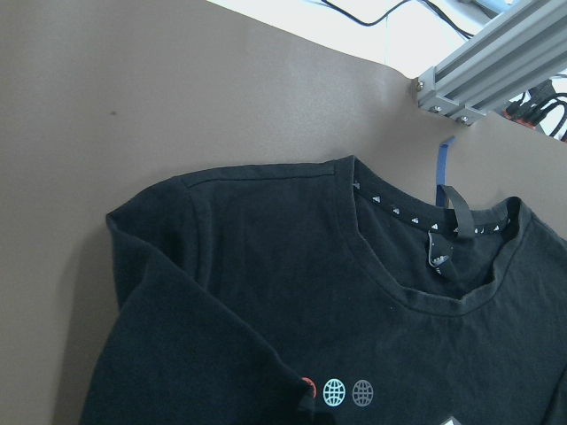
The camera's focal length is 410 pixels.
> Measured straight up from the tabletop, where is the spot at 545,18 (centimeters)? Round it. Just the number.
13
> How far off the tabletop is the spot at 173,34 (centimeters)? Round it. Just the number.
0
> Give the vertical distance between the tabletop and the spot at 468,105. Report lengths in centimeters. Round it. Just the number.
3
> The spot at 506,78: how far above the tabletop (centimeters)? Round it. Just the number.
7
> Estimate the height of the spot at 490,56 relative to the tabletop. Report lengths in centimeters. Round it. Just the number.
8
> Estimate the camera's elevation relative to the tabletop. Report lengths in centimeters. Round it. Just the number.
27
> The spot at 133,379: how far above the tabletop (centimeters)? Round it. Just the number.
5
